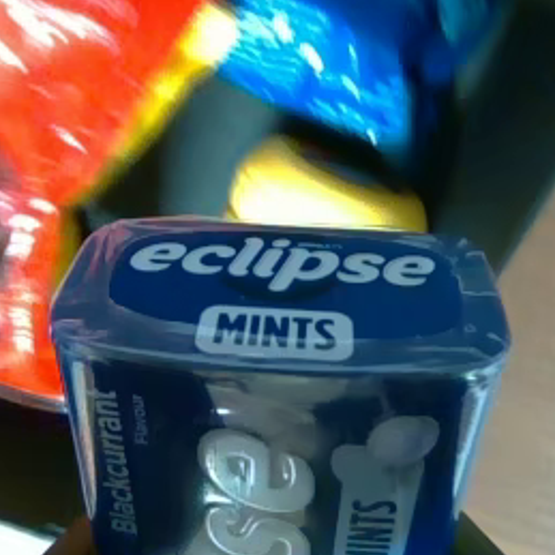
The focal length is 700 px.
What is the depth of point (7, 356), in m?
0.171
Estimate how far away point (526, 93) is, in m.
0.169
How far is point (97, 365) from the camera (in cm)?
6.3
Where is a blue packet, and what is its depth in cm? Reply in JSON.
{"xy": [283, 352], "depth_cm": 6.1}
